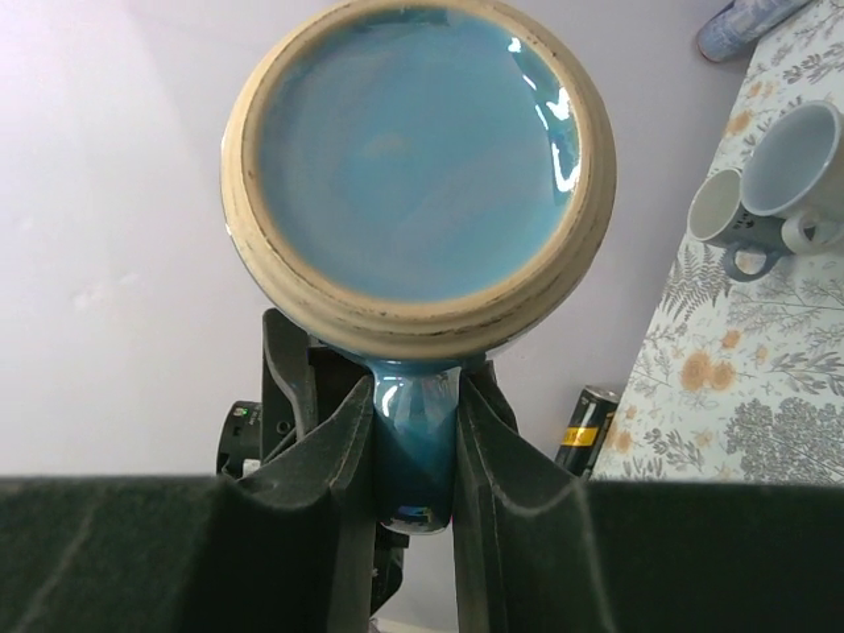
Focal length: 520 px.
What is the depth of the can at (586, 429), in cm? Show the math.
Actual size: about 4.7 cm
Endpoints: (570, 423), (603, 436)
Size in the image = sqrt((603 - 570)^2 + (436 - 423)^2) = 35 px
Distance = focal length * actual size / size in the image = 520 * 4.7 / 35 = 69.8 cm
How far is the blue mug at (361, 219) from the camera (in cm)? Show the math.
Actual size: about 7.3 cm
Endpoints: (223, 143), (542, 318)
Size in the image = sqrt((542 - 223)^2 + (318 - 143)^2) = 364 px
Distance = focal length * actual size / size in the image = 520 * 7.3 / 364 = 10.4 cm
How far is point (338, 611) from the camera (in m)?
0.078
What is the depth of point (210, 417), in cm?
71.4
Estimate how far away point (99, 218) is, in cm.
65.7
